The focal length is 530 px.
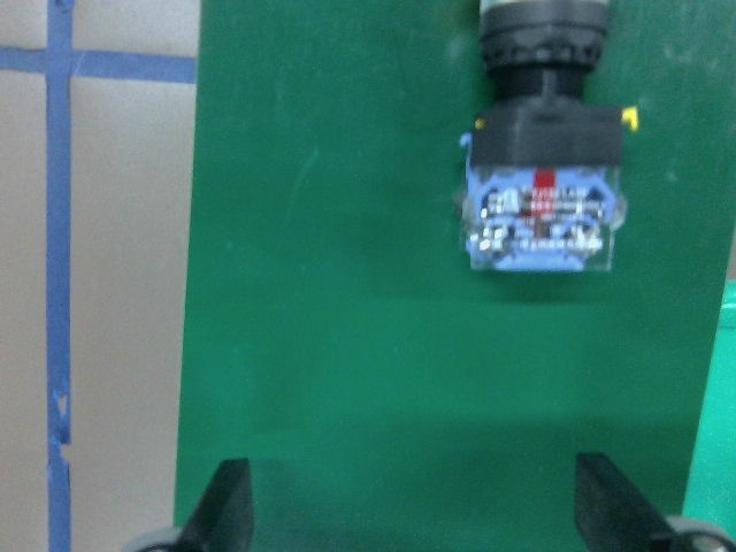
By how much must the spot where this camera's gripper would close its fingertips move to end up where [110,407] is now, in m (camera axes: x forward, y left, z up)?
(0.067, 0.122, 0.002)

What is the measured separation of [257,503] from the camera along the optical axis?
15.5cm

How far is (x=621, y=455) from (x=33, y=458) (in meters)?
0.233

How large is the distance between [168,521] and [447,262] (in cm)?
18.0

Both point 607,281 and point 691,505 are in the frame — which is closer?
point 607,281

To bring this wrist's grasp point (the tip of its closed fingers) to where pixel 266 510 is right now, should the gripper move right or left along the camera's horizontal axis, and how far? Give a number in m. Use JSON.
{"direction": "left", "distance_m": 0.042}

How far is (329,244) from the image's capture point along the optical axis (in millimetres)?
145

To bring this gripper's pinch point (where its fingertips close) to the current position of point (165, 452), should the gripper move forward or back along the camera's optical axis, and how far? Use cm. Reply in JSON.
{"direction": "forward", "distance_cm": 7.0}

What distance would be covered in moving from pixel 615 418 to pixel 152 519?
0.196 m

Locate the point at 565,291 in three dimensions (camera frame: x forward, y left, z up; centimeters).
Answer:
(14.6, -5.3, -0.4)

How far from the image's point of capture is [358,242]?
0.475ft

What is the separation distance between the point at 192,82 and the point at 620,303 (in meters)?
0.173

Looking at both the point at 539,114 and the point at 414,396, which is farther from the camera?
the point at 414,396

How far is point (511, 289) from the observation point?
0.146m

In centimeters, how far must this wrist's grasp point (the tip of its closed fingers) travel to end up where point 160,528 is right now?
13.8

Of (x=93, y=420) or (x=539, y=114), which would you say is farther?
(x=93, y=420)

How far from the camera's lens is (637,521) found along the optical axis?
11.1 centimetres

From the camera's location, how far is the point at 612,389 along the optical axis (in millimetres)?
150

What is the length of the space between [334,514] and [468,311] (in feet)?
0.234

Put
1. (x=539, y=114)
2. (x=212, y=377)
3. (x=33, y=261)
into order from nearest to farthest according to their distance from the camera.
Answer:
(x=539, y=114) < (x=212, y=377) < (x=33, y=261)

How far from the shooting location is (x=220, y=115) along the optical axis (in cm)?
14.0

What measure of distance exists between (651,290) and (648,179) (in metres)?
0.030

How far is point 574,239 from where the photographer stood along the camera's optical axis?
0.438 feet

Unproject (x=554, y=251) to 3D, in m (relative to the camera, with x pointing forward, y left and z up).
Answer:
(0.134, -0.046, 0.006)

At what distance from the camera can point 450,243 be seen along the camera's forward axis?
145 mm

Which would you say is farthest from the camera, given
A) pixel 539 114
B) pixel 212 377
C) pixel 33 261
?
pixel 33 261

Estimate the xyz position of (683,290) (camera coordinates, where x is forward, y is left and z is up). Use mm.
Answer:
(145, -85, -4)
